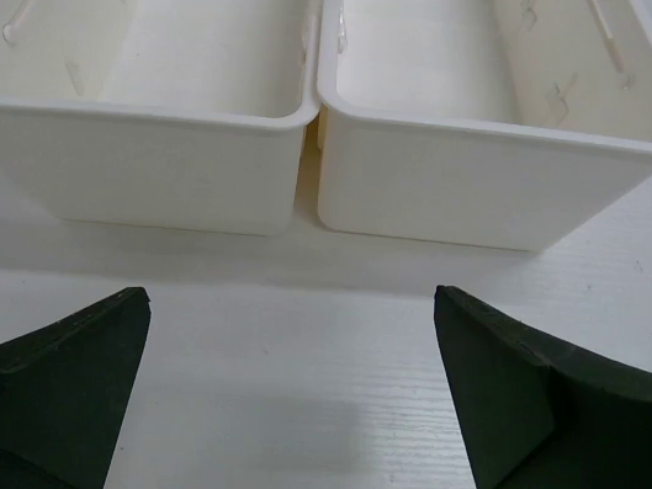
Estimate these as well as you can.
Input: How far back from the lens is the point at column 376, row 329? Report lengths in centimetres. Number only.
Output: 21.8
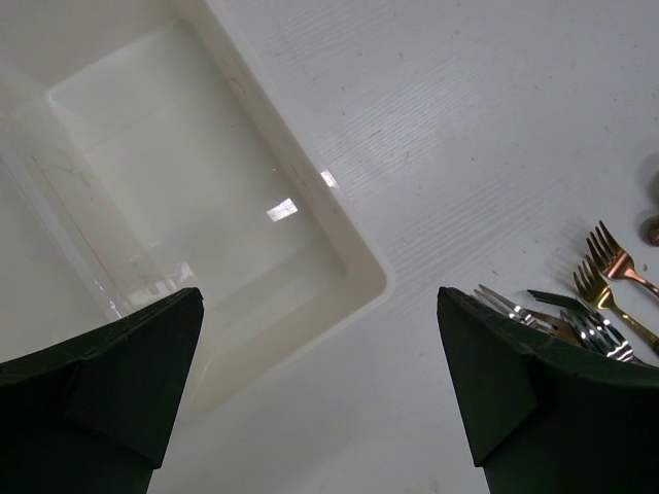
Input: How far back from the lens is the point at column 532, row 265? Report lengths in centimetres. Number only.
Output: 32.6
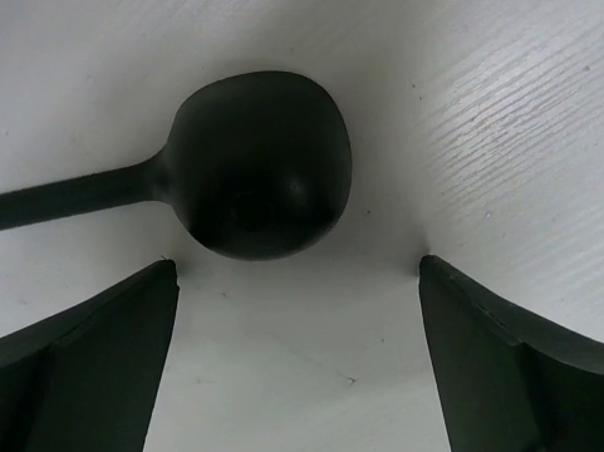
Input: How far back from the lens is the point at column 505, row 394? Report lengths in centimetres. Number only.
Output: 8.3
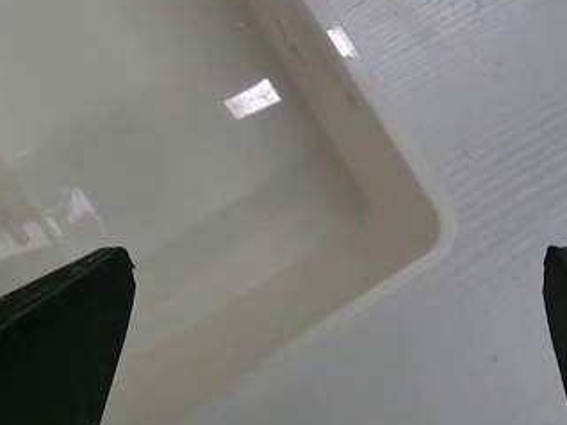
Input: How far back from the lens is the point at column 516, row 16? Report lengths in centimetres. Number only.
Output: 30.1
